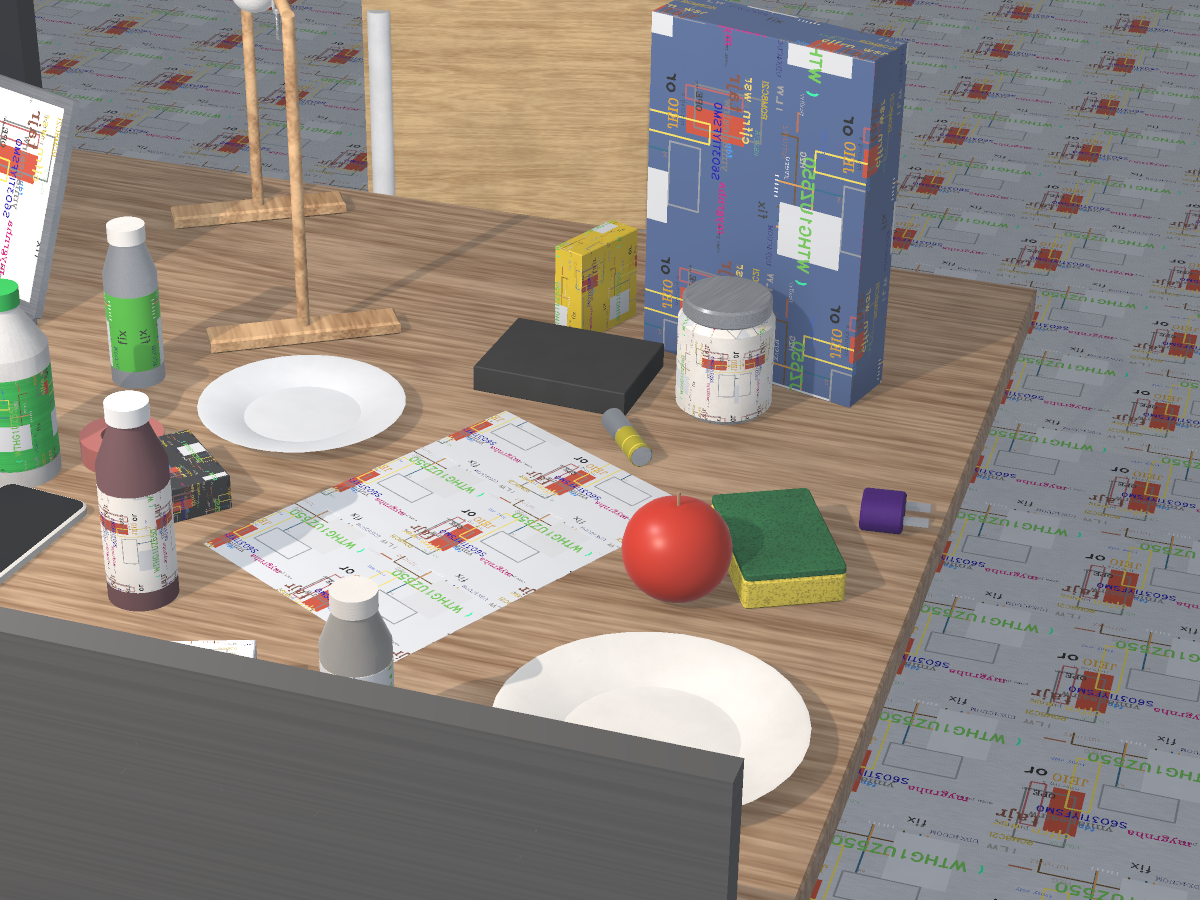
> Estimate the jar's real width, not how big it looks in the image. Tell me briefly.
Best guess: 8 centimetres.
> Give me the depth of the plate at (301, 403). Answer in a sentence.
It's 192 centimetres away.
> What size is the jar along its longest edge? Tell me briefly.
Around 12 centimetres long.
